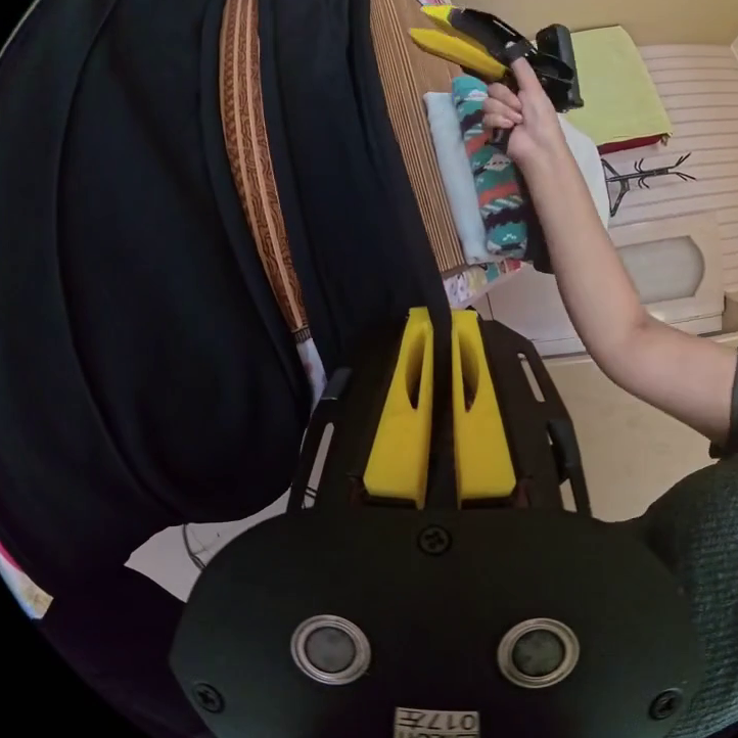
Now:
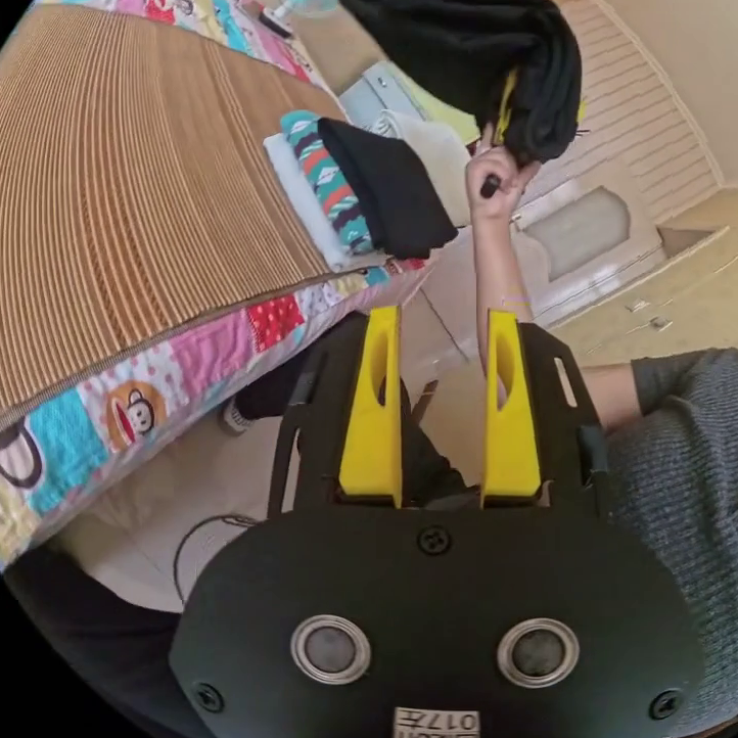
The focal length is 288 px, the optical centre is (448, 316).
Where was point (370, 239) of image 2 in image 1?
[525, 248]
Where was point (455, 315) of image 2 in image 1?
[507, 308]
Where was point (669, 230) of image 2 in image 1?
[733, 302]
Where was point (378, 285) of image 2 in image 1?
[491, 283]
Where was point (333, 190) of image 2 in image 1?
[501, 182]
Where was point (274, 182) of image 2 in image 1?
[431, 146]
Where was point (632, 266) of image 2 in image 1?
[689, 322]
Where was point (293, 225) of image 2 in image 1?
[443, 201]
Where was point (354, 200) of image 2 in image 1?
[520, 201]
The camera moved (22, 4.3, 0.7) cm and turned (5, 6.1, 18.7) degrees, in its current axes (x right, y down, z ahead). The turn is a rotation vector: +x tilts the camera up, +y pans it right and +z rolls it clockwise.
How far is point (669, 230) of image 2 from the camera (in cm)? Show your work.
Match in image 1: (733, 302)
Lens distortion: too large to triangulate
Depth ≈ 231.3 cm
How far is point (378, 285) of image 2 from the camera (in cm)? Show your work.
Match in image 1: (491, 283)
Lens distortion: small
Without the rotation = (491, 283) rotated by (-5, -6.1, -18.7) degrees = (452, 301)
Parallax in x = 452 - 378 = 74 px
Pixels from centre = 452 - 448 = 4 px
Depth = (focal length * move right - pixels from centre * move ahead) / parallax = (288 * 22 - 4 * 0.7) / 74 = (6336 - 2.8) / 74 = 6333.2 / 74 = 85.6 cm
